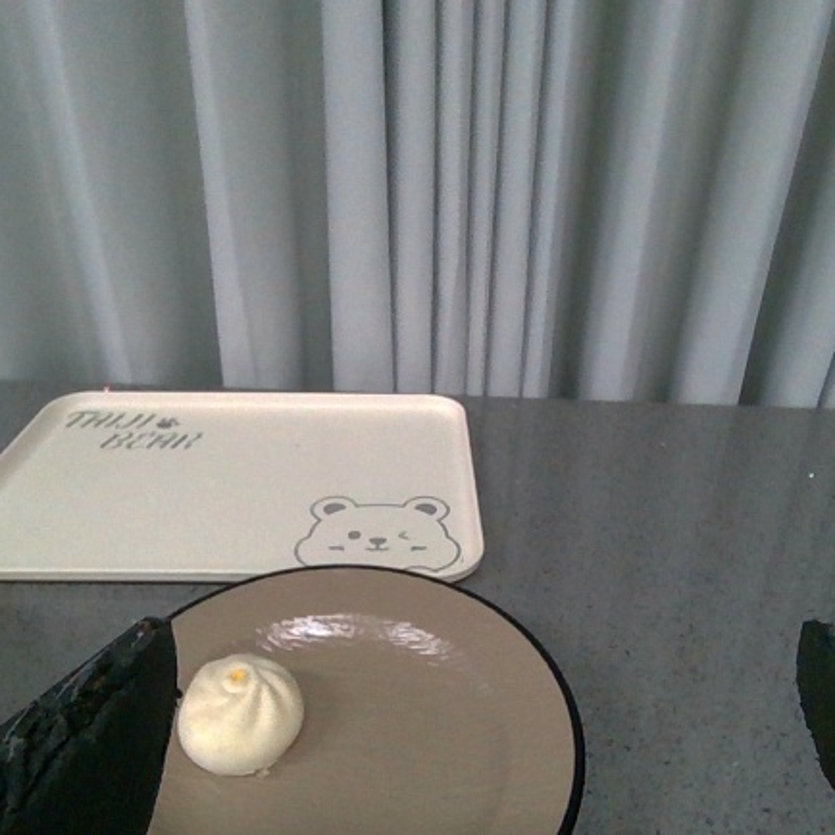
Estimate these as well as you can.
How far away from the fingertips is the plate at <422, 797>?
10.6 in.

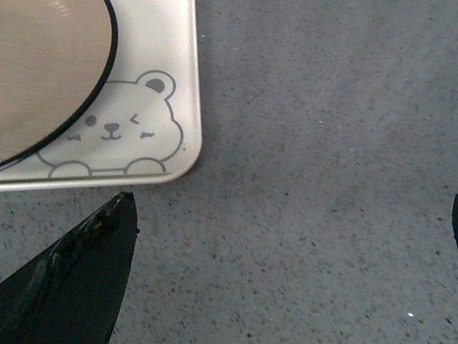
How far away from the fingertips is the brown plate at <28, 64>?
11.5 in.

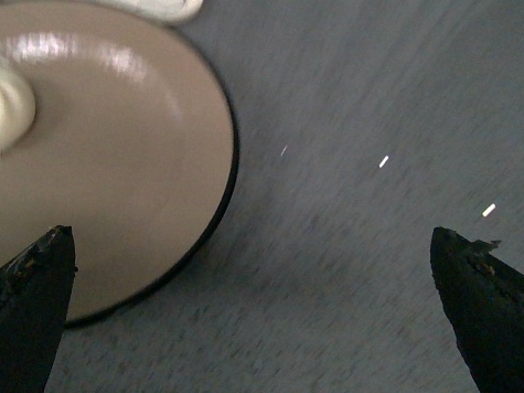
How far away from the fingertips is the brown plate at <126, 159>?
7.3 in.

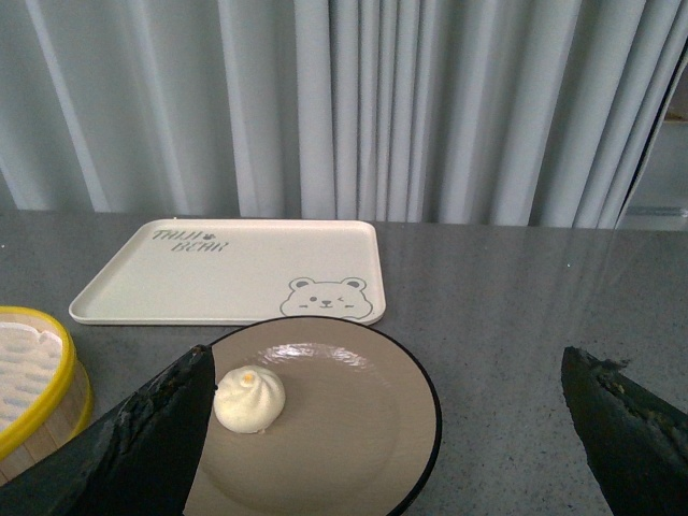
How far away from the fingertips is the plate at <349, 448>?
10.5 in.

